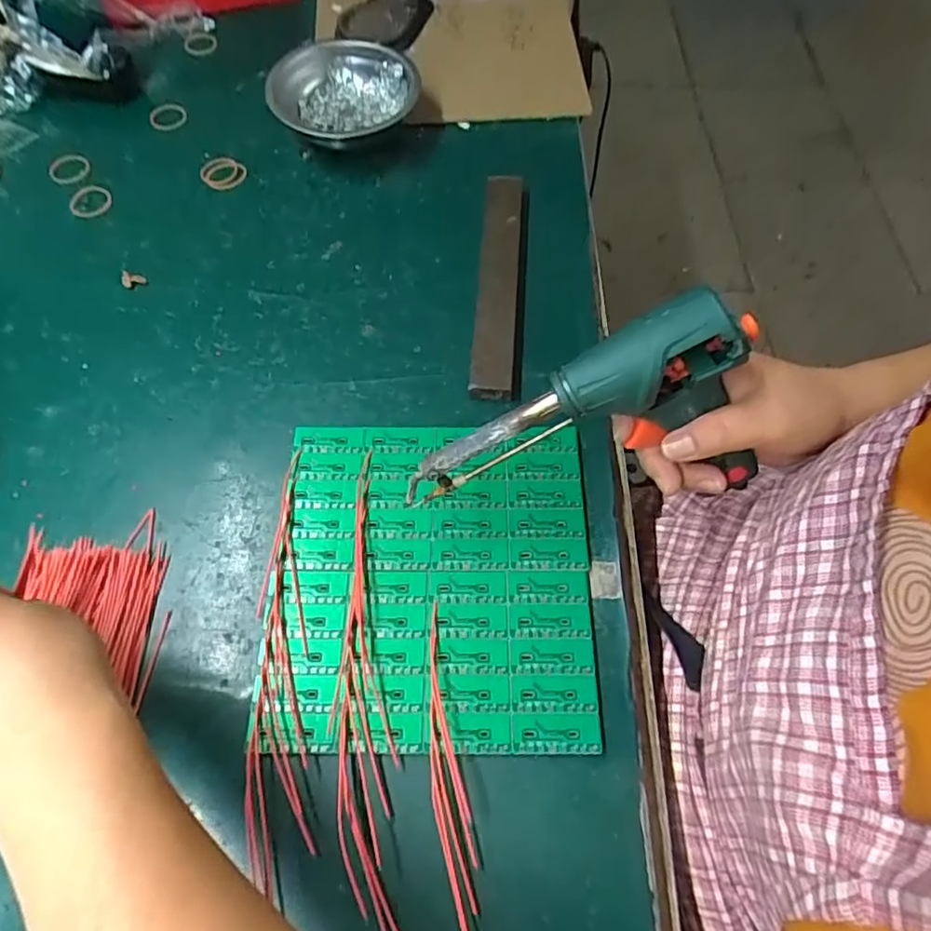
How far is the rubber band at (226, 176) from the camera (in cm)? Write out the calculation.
Edges: (199, 174), (247, 174)
True size ~ 4.1 cm
Size in pixels = 247 - 199 = 48 px
Focal length ~ 600 px
Depth = focal length * true size / size in pixels = 600 * 4.1 / 48 = 51.2 cm
